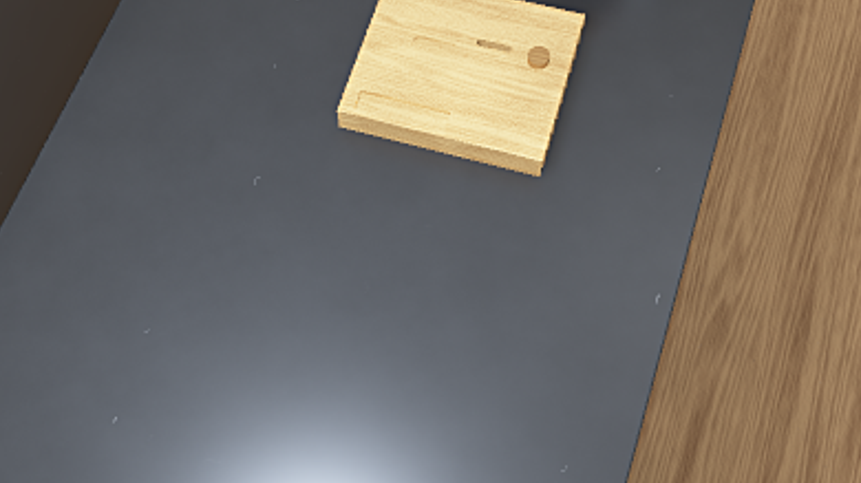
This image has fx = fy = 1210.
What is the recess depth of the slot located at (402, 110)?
About 6 mm

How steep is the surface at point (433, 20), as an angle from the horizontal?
About 0 deg

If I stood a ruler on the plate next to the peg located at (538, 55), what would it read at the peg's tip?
About 8 mm

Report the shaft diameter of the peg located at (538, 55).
About 21 mm

